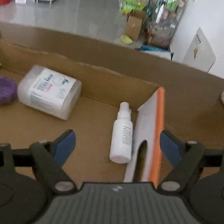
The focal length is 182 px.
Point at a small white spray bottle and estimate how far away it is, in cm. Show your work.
Pixel: (122, 135)
Edge pixels: (112, 132), (132, 133)
Apparent size = sqrt((132 - 112)^2 + (133 - 132)^2) = 20 px
Actual size ≈ 2.8 cm
Distance from the camera = focal length * actual size / apparent size = 182 * 2.8 / 20 = 25.5 cm
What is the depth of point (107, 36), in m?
1.982
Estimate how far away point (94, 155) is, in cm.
23.8
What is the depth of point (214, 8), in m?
1.008
